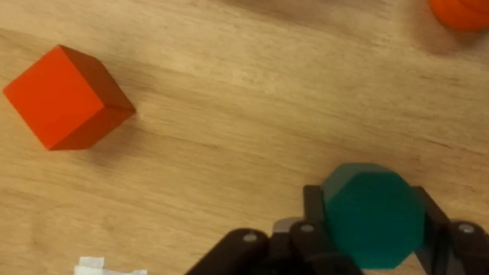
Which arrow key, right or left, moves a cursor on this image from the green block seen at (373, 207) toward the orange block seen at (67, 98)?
left
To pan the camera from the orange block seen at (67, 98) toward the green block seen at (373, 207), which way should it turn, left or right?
right
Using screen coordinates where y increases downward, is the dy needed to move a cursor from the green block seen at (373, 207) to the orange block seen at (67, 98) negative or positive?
negative
